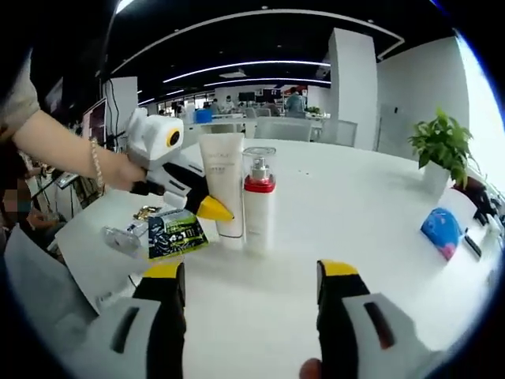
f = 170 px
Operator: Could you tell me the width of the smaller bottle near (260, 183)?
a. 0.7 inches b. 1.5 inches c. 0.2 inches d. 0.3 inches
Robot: b
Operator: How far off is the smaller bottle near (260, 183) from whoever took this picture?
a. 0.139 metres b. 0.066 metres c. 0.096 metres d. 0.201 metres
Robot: d
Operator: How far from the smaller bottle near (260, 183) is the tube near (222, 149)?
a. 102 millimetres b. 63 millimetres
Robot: b
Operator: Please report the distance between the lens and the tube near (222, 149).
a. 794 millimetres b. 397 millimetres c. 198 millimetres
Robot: c
